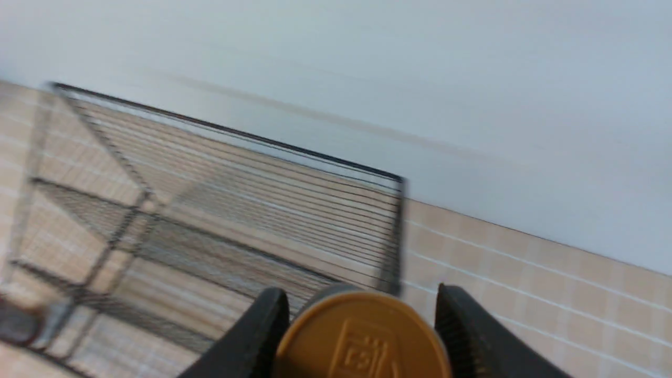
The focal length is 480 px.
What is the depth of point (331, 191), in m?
0.666
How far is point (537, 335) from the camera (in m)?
0.539
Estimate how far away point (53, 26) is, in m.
0.607
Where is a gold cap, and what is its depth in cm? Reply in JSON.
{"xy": [362, 342], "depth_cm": 8.6}
